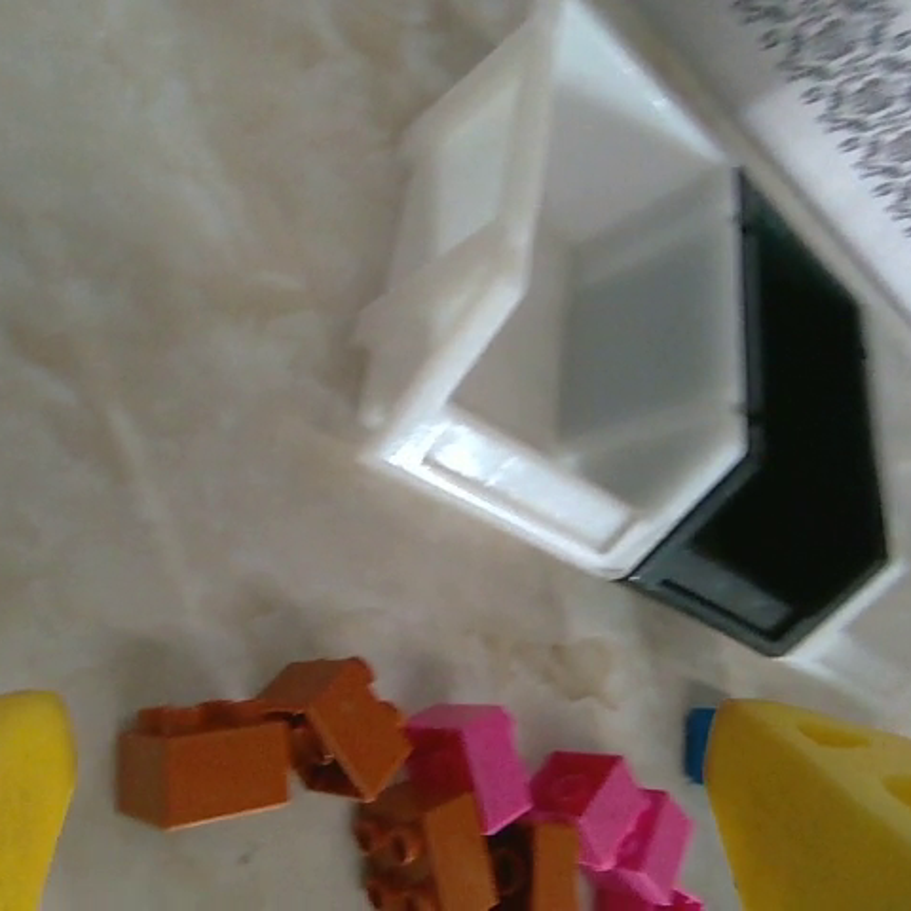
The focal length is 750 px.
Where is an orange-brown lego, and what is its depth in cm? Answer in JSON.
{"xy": [213, 760], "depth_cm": 16.9}
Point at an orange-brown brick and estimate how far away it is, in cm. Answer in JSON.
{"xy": [424, 843], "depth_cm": 20.0}
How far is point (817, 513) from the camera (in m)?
0.319
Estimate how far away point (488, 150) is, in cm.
23.9
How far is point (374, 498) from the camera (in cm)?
25.4
